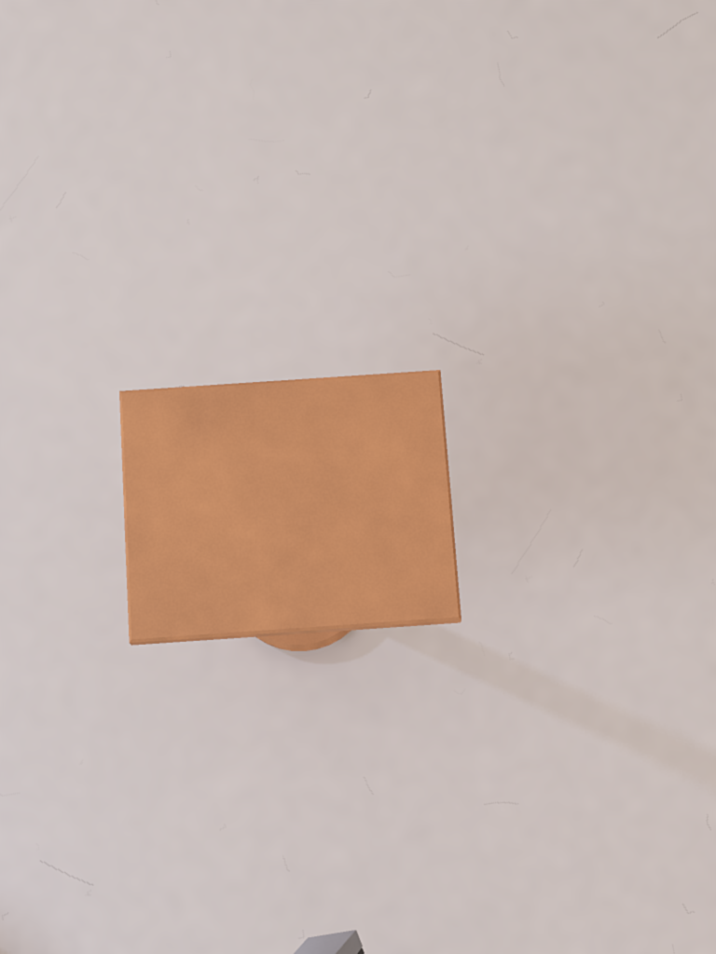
How far does the surface at (245, 429) lie from the point of view of this shot? Tell me briefly. 62.1 cm, roughly.
does the camera sit more than 80 cm from the surface at (308, 460)
(Y/N) N.
Give the depth of the surface at (184, 913) relative to the camera. Tell me briefly. I'd say 72.5 cm.
What's the distance to the surface at (193, 445) from the camera position? Tell me briefly. Roughly 61.9 cm.
Report the depth value at the surface at (644, 514). Tell me briefly. Its depth is about 76.5 cm.
Judge whether the surface at (371, 492) lies more than 100 cm away from the camera. (Y/N) N.
How far is the surface at (303, 436) from where the picture was taken? Tell me briefly. About 62.0 cm.
